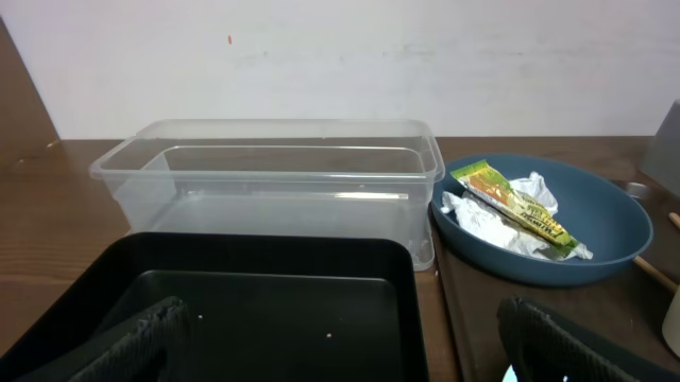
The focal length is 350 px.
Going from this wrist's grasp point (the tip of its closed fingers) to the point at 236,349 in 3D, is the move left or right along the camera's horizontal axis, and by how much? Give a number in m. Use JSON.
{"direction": "left", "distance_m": 0.080}

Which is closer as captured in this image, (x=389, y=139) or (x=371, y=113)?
(x=389, y=139)

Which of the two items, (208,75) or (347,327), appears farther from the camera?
(208,75)

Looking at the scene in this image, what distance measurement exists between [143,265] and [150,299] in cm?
4.3

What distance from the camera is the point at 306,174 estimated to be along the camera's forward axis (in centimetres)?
28.9

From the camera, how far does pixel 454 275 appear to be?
0.325 meters

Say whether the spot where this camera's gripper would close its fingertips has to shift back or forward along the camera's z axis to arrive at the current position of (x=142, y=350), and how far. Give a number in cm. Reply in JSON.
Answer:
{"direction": "back", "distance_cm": 1.8}

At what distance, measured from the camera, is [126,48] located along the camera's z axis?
54.9 cm

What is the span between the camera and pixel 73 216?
427 millimetres

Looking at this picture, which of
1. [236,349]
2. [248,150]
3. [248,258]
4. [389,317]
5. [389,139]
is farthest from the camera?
[248,150]

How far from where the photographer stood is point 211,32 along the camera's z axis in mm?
533

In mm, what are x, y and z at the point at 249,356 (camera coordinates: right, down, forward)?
(-70, 124, 258)

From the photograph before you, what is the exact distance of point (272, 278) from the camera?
1.071 feet

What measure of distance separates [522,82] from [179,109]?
1.908ft

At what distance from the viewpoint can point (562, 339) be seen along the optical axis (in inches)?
2.69

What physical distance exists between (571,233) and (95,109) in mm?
749

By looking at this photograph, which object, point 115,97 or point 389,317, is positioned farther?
point 115,97

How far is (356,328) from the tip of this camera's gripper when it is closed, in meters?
0.199

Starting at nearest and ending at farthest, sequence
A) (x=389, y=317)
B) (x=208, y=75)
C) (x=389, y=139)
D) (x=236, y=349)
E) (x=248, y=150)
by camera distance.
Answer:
1. (x=236, y=349)
2. (x=389, y=317)
3. (x=389, y=139)
4. (x=248, y=150)
5. (x=208, y=75)

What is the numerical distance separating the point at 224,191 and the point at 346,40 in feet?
1.113

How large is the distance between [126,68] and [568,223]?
2.226ft

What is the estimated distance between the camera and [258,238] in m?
0.318

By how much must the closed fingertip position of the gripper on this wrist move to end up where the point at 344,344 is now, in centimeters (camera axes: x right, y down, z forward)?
(0.3, 8.4, 17.1)

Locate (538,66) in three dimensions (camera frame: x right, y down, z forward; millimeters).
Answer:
(311, -200, 544)

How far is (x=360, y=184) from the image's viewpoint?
0.288 m

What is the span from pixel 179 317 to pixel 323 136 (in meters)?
0.327

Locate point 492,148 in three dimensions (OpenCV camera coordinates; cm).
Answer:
(24.6, -7.2, 56.4)
